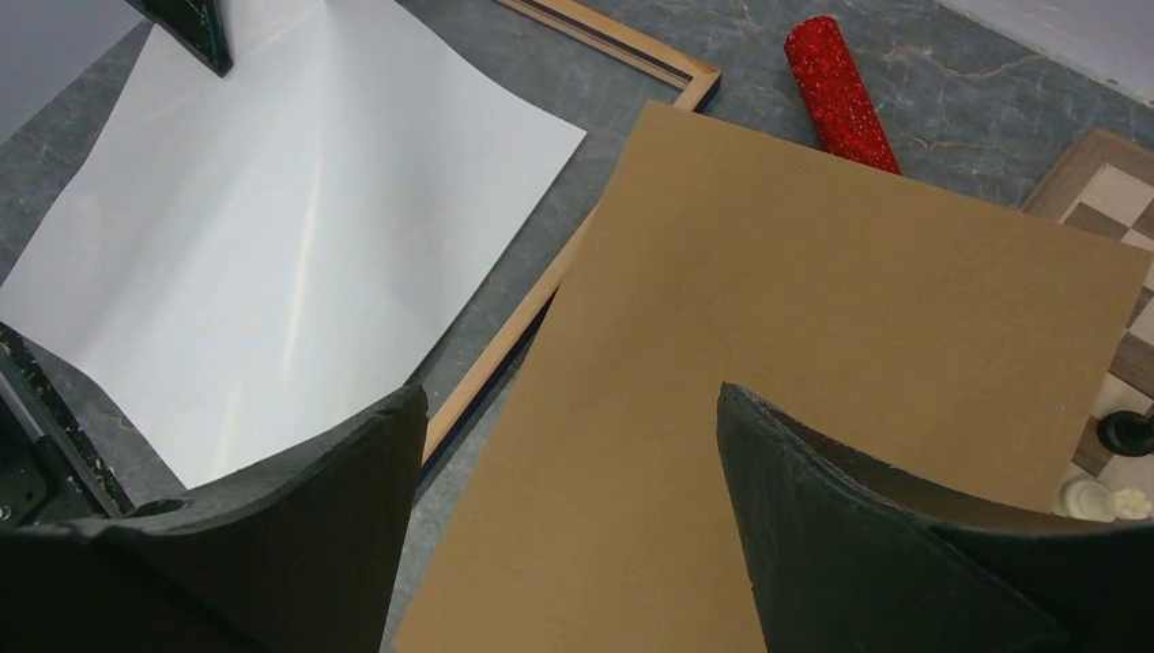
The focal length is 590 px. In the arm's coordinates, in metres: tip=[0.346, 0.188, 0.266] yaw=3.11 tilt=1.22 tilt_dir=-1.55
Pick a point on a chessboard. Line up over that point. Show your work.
Chessboard: pixel (1092, 196)
Going straight down, the gripper lands at: (625, 475)
Error right in the image: about 0.301 m
Error up in the image: about 0.166 m
Image right, in the arm's axes = (cos(yaw), sin(yaw)) = (cos(3.11), sin(3.11)) = (-1.000, 0.032)
Image up, in the arm's axes = (-sin(yaw), cos(yaw)) = (-0.032, -1.000)
Move = error right * image right + error up * image up = 0.301 * (-1.000, 0.032) + 0.166 * (-0.032, -1.000) = (-0.306, -0.156) m
New position = tip + move = (0.346, 0.188) + (-0.306, -0.156) = (0.040, 0.032) m
Length of the move = sqrt((-0.306)^2 + (-0.156)^2) = 0.343 m
Lined up before moving (within 0.02 m)? 0.343 >= 0.02, so no
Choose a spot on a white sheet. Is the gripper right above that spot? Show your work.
White sheet: pixel (294, 204)
Going straight down, the gripper lands at: (625, 475)
Error right in the image: about -0.254 m
Error up in the image: about 0.211 m
Image right, in the arm's axes = (cos(yaw), sin(yaw)) = (cos(3.11), sin(3.11)) = (-1.000, 0.032)
Image up, in the arm's axes = (-sin(yaw), cos(yaw)) = (-0.032, -1.000)
Move = error right * image right + error up * image up = -0.254 * (-1.000, 0.032) + 0.211 * (-0.032, -1.000) = (0.247, -0.219) m
New position = tip + move = (0.346, 0.188) + (0.247, -0.219) = (0.593, -0.031) m
Length of the move = sqrt(0.247^2 + (-0.219)^2) = 0.330 m
Lined up (within 0.02 m)? 0.330 >= 0.02, so no
